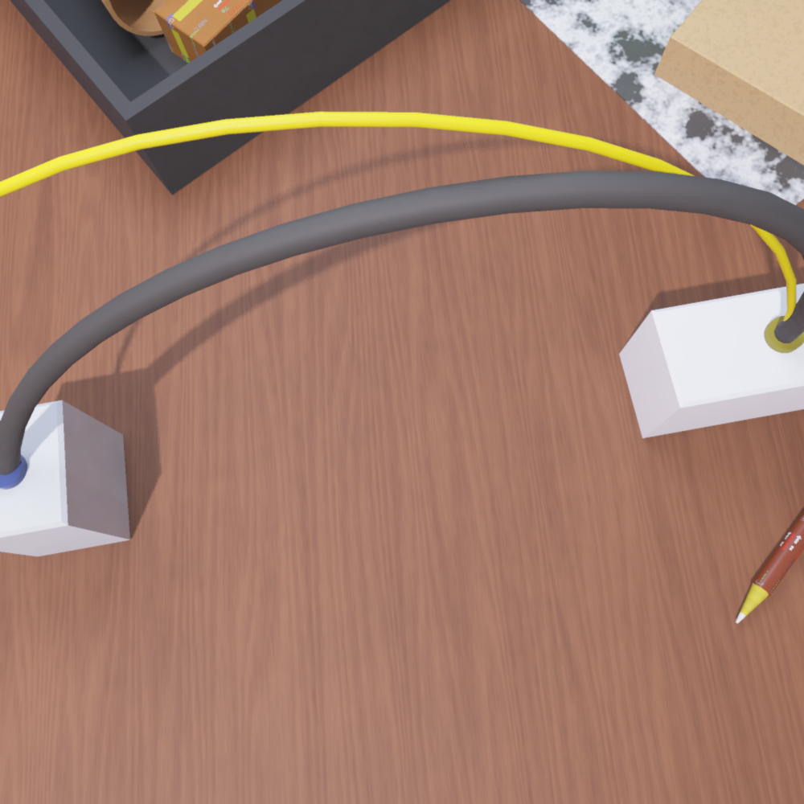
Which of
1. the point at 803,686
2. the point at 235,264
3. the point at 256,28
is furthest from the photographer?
the point at 256,28

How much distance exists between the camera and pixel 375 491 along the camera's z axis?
16.36 inches

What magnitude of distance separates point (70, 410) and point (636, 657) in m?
0.322

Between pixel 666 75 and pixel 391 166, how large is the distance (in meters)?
0.193

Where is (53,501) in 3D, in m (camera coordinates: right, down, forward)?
(-0.165, 0.047, 0.342)

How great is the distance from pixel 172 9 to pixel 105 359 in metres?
0.232

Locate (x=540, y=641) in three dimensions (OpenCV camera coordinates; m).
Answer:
(0.075, 0.129, 0.390)

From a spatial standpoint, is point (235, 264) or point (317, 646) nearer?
point (235, 264)

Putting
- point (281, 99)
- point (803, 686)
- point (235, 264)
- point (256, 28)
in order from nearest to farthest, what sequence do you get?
1. point (235, 264)
2. point (803, 686)
3. point (256, 28)
4. point (281, 99)

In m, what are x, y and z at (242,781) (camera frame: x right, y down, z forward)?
(-0.083, 0.198, 0.376)

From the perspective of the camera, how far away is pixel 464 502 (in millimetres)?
412

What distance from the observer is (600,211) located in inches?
18.11

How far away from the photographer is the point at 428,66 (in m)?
0.495

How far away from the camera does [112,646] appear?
397 millimetres

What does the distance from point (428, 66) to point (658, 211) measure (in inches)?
7.29

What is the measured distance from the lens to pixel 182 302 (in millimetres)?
453

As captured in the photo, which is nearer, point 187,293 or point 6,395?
point 187,293

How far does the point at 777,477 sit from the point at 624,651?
13.3 cm

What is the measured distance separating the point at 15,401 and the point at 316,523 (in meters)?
0.173

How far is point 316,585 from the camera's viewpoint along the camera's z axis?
40.2 centimetres

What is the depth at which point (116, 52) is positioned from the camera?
0.503 meters

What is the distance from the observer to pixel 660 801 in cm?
36.6
